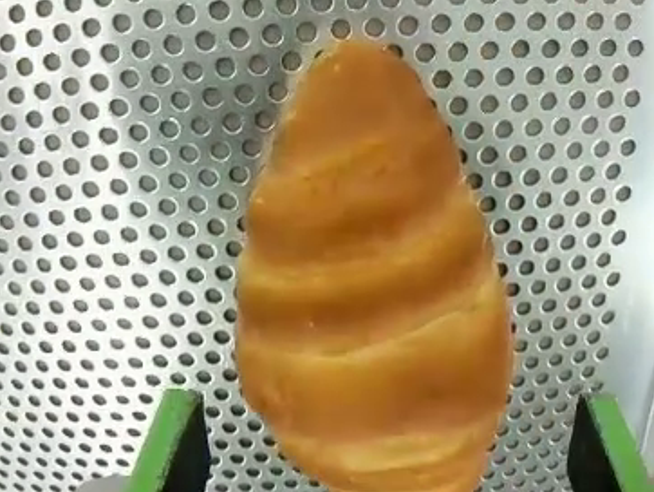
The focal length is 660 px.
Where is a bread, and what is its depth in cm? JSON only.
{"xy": [373, 284], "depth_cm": 13.7}
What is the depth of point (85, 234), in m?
0.167
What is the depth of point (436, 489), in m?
0.163
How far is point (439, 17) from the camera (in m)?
0.155
